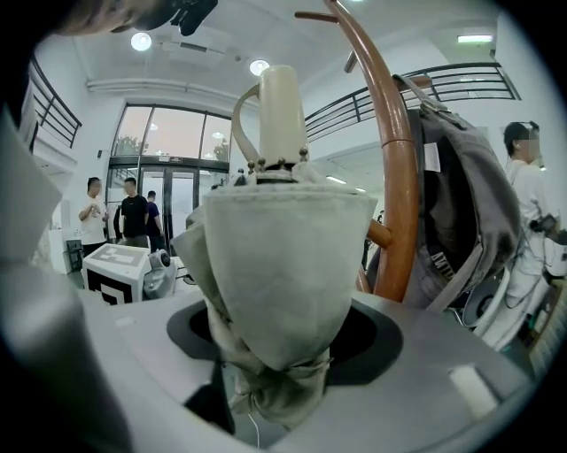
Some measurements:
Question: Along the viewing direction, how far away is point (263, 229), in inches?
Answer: 2.6

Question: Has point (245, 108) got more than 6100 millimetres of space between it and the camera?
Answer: No

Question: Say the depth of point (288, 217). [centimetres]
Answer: 6.5

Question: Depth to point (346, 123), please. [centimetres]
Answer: 219.3

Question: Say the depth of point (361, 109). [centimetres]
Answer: 187.7

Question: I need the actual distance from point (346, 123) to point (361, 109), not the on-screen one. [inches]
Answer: 16.2

